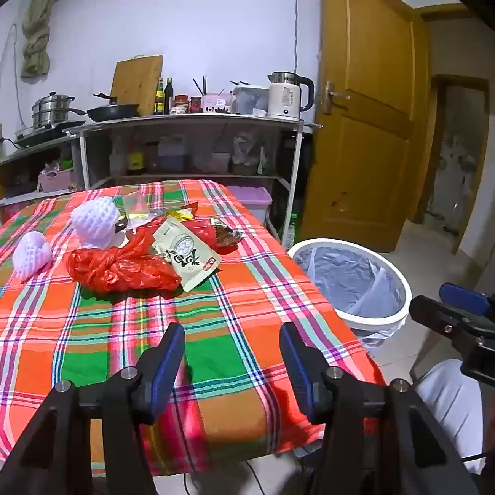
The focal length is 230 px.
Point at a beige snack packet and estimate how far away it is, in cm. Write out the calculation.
Pixel: (187, 255)
Endpoints: (154, 232), (207, 277)
Apparent size = sqrt((207 - 154)^2 + (277 - 232)^2) = 70 px
True size ≈ 8.1 cm
Distance from the camera = focal length * true size / apparent size = 230 * 8.1 / 70 = 26.6 cm
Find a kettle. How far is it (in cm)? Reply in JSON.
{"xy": [288, 95], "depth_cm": 78.0}
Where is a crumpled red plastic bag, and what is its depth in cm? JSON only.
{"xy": [122, 270], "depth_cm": 20.7}
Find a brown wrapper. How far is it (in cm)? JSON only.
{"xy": [225, 234], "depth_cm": 28.7}
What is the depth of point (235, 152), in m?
1.176
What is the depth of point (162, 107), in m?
1.072
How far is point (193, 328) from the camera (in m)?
0.200
